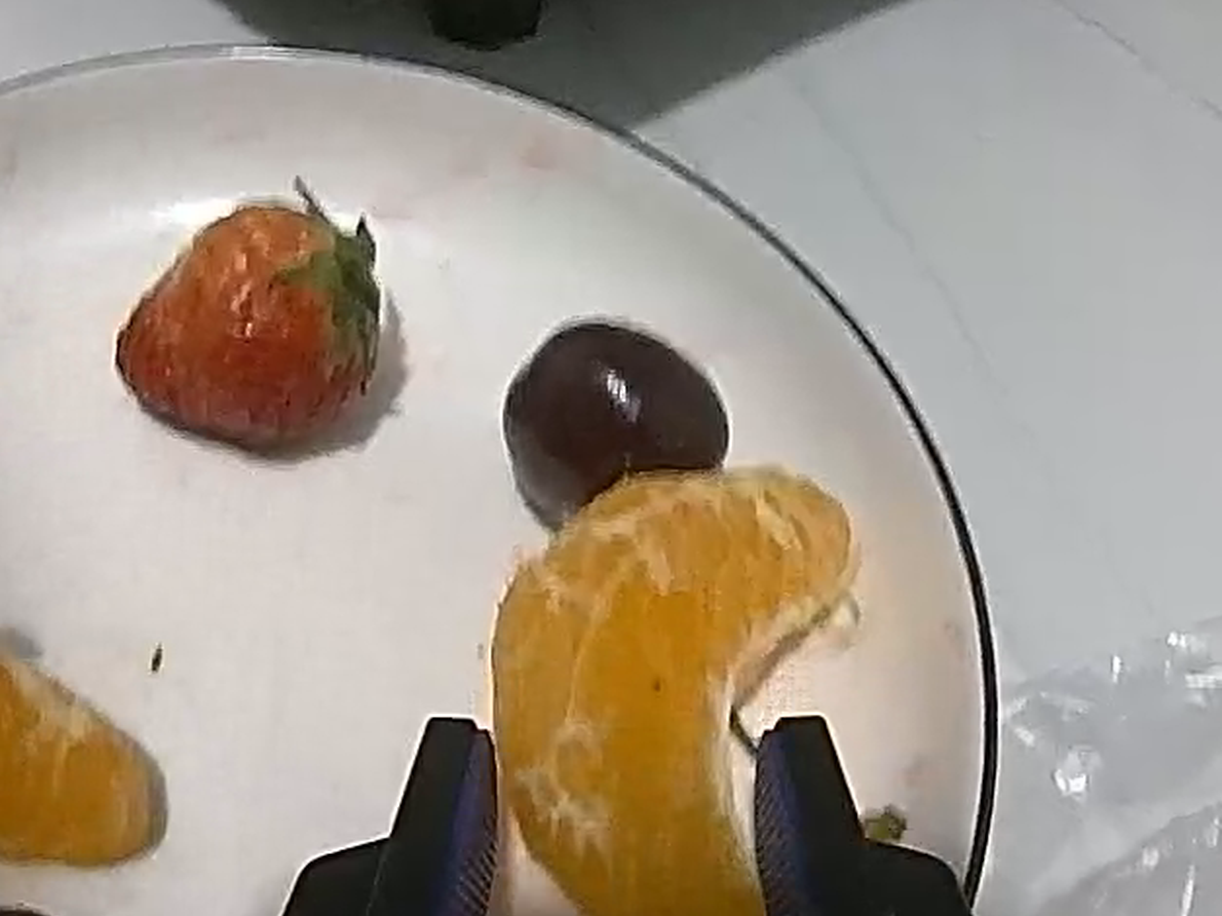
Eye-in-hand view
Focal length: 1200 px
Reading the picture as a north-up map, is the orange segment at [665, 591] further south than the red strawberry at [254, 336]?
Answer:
yes
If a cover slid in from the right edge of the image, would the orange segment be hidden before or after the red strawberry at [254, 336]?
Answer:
before
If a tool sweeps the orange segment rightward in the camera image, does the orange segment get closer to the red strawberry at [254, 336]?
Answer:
no
